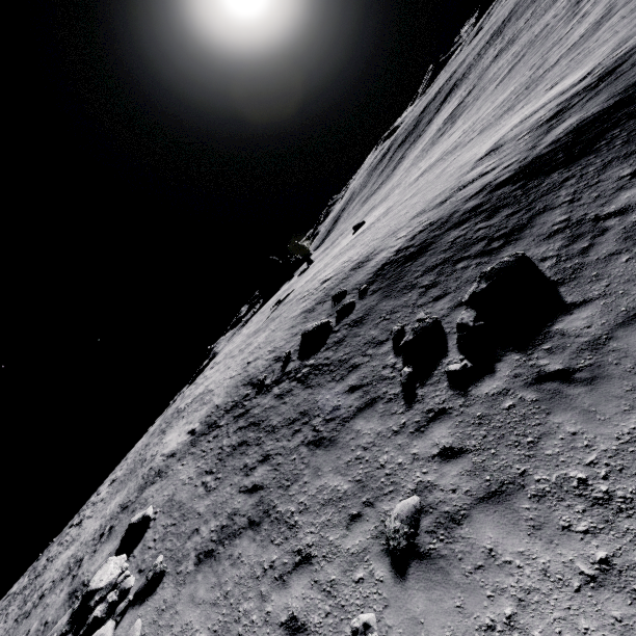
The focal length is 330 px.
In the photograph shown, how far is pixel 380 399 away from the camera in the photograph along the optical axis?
30.5ft

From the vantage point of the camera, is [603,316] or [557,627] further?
[603,316]

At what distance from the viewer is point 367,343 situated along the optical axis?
479 inches

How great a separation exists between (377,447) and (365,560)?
93.9 inches

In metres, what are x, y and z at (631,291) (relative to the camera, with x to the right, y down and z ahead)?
(6.13, -0.52, 6.59)

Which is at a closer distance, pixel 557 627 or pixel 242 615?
pixel 557 627

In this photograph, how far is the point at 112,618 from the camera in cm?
914

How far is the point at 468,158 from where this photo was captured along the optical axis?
2091 centimetres

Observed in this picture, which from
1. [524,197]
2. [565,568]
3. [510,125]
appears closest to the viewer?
[565,568]

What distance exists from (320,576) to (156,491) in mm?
11177

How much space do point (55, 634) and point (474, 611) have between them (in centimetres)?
1207

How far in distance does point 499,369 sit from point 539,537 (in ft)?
11.1

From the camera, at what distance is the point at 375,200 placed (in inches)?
2420

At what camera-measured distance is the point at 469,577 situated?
4910 mm

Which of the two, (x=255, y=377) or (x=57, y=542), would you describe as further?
(x=57, y=542)

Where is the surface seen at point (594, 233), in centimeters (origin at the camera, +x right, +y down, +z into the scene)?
(688, -211, 833)

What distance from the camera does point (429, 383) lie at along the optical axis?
846 centimetres

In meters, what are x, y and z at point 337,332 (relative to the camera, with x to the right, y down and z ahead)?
(0.84, 0.61, 14.71)

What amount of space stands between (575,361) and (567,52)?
26012 mm

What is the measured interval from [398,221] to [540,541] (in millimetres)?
18969

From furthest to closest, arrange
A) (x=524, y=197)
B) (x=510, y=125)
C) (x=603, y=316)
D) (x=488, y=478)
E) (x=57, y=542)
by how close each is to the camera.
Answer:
(x=57, y=542), (x=510, y=125), (x=524, y=197), (x=603, y=316), (x=488, y=478)

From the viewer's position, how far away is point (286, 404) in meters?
12.7

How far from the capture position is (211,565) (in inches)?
338
